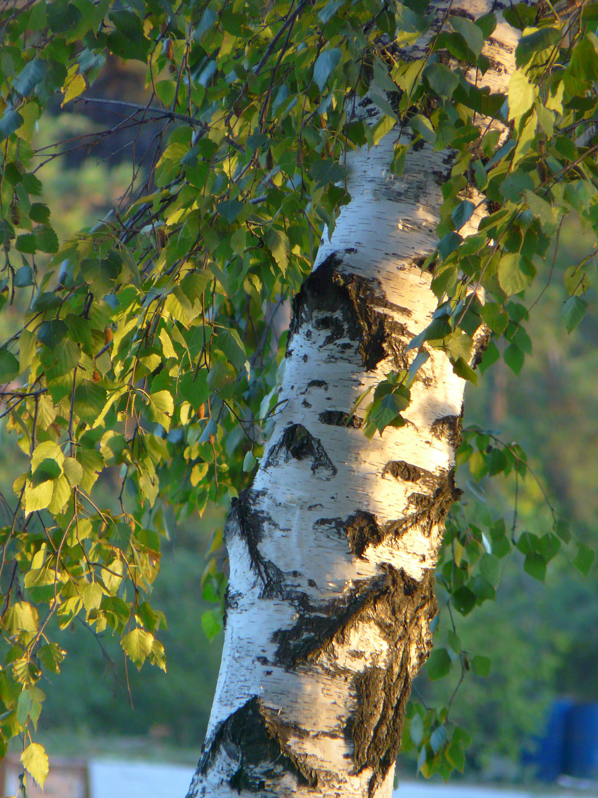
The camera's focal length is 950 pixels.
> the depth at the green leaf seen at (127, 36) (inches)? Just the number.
38.4
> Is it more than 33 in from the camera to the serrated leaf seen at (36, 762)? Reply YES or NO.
YES.
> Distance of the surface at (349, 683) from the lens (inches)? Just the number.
37.6
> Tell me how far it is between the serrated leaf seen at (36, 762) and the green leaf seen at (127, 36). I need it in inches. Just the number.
31.0
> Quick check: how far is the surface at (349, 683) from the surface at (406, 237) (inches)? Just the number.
18.8
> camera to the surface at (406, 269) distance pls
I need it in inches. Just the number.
41.3
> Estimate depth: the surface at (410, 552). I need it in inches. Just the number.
39.8
